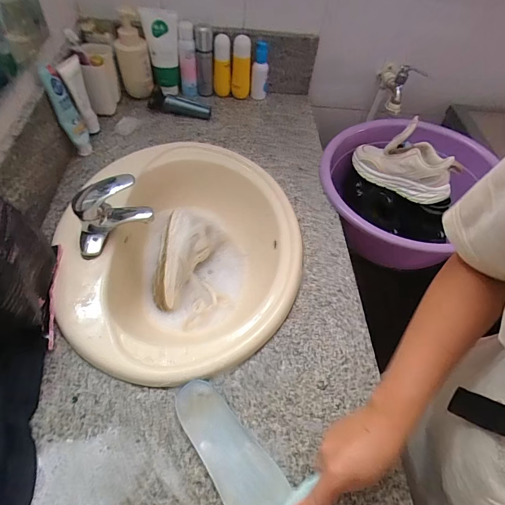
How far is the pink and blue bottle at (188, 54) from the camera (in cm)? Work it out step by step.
Edges: (184, 20), (190, 98)
True size ~ 20.5 cm
Apparent size = sqrt((190 - 184)**2 + (98 - 20)**2) = 78 px
Focal length ~ 320 px
Distance = focal length * true size / apparent size = 320 * 20.5 / 78 = 84.1 cm
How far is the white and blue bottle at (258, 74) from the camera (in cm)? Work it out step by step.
Edges: (262, 40), (258, 100)
True size ~ 16.6 cm
Apparent size = sqrt((262 - 258)**2 + (100 - 40)**2) = 60 px
Distance = focal length * true size / apparent size = 320 * 16.6 / 60 = 88.5 cm
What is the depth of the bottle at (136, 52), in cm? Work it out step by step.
Edges: (122, 6), (142, 99)
True size ~ 24.1 cm
Apparent size = sqrt((142 - 122)**2 + (99 - 6)**2) = 95 px
Distance = focal length * true size / apparent size = 320 * 24.1 / 95 = 81.2 cm
